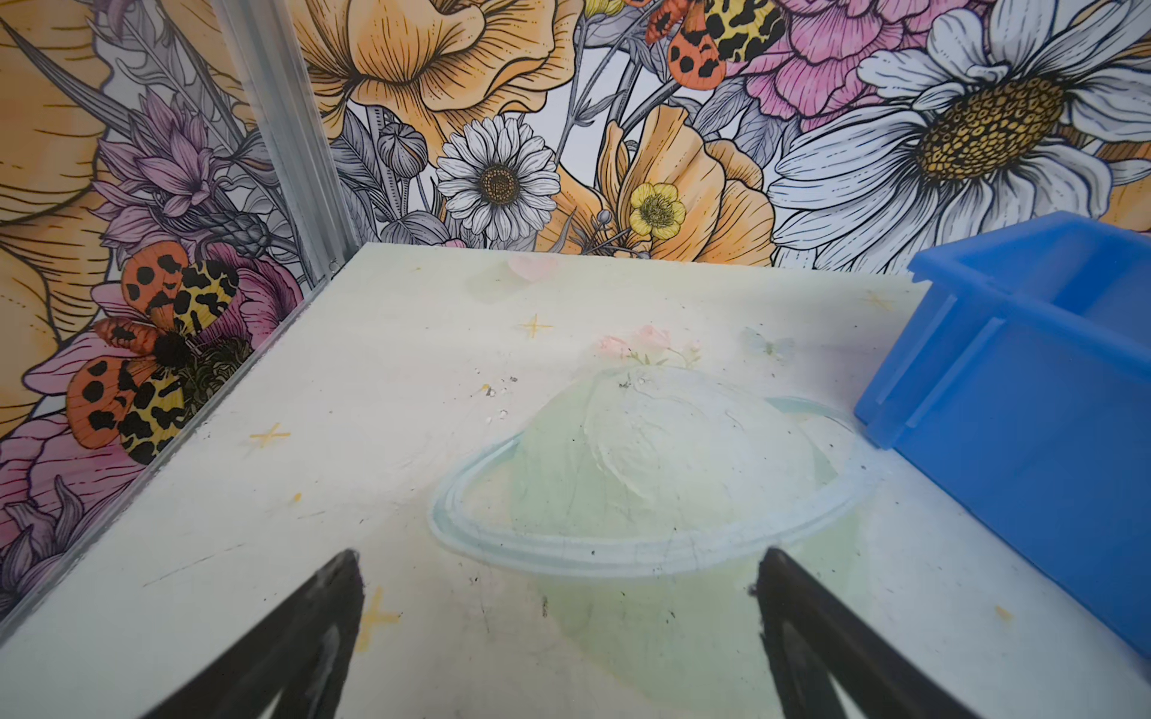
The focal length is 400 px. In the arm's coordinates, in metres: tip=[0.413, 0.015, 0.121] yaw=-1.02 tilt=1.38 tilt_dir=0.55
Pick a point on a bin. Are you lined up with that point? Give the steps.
Bin: at (1028, 385)
Going straight down, the gripper lands at: (555, 715)
Offset right in the image: about 0.218 m
Offset up in the image: about 0.094 m
Image right, in the arm's axes = (cos(yaw), sin(yaw)) = (cos(-1.02), sin(-1.02)) = (0.523, -0.852)
Image up, in the arm's axes = (-sin(yaw), cos(yaw)) = (0.852, 0.523)
Move = offset right * image right + offset up * image up = 0.218 * (0.523, -0.852) + 0.094 * (0.852, 0.523) = (0.194, -0.137) m
Goal = tip + move = (0.413, 0.015) + (0.194, -0.137) = (0.607, -0.122) m
Distance to move = sqrt(0.194^2 + (-0.137)^2) = 0.237 m
Lined up (within 0.02 m)? 0.237 >= 0.02, so no
